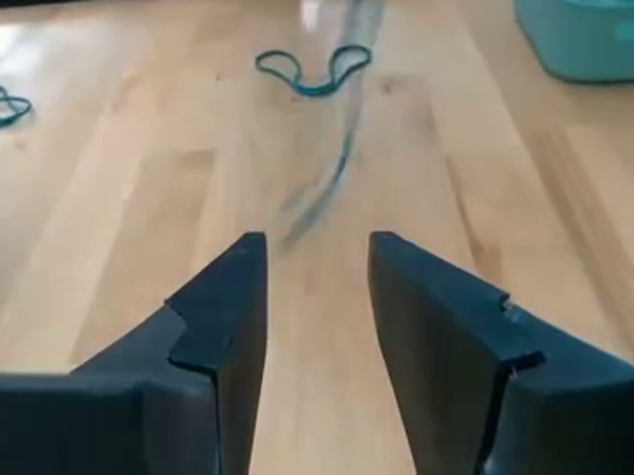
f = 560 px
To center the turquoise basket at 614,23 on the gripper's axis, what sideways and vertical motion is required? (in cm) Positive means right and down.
19.9, -2.4

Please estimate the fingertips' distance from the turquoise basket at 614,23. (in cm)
32.1

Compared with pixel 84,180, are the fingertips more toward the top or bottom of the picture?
bottom

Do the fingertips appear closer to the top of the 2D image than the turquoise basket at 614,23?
no

